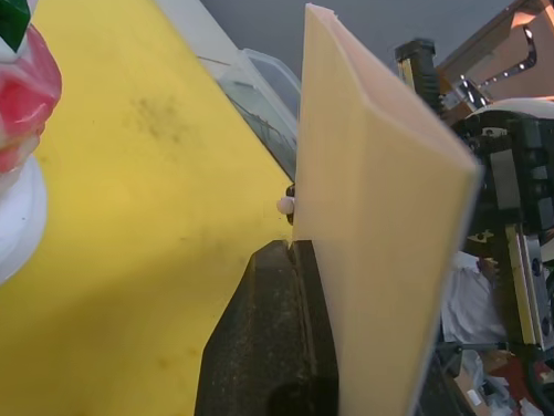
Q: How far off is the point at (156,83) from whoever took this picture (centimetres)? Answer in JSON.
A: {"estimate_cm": 34.6}
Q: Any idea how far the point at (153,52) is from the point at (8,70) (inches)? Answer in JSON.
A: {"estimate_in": 10.6}
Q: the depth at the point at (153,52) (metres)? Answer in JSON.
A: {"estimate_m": 0.378}
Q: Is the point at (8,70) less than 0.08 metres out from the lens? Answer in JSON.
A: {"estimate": false}
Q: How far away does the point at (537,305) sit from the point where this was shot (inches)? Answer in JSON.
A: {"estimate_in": 5.6}
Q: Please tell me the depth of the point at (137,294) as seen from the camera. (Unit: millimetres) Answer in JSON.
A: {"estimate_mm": 198}
